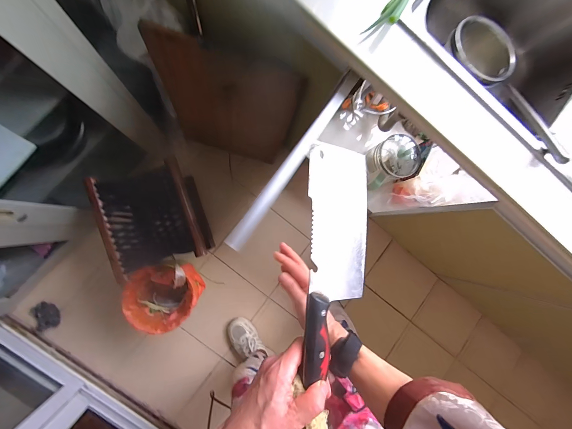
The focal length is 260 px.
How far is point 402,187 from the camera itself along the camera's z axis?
1.006m

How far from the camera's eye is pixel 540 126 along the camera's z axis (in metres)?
0.486

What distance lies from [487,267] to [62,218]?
1.644 meters

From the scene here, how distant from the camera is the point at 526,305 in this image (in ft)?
4.771

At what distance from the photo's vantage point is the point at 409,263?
1.194m

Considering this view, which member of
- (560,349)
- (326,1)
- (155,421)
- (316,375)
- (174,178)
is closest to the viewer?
(316,375)

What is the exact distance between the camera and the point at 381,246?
1182mm

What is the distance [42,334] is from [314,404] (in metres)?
1.128

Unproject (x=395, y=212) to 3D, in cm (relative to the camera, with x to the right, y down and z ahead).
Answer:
(44.8, -0.8, 107.6)

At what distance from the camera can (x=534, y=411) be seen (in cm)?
149.8

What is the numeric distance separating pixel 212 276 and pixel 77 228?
0.487 metres

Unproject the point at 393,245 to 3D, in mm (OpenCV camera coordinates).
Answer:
(482, 141, 1179)

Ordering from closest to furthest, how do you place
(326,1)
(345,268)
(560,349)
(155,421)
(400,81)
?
(345,268)
(400,81)
(155,421)
(326,1)
(560,349)

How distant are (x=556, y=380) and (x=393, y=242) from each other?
49.77 inches

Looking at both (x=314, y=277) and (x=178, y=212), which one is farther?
(x=178, y=212)

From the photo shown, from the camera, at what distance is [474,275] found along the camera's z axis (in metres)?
1.259

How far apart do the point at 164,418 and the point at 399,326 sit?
103.4cm

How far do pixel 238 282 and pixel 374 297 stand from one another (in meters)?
0.610

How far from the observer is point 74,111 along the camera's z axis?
67.5 centimetres

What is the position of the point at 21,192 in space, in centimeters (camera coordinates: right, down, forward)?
(-69.3, -5.8, 68.8)

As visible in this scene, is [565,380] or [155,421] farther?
[565,380]

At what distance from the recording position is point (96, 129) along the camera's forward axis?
2.444 ft

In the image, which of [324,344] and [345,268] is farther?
[345,268]
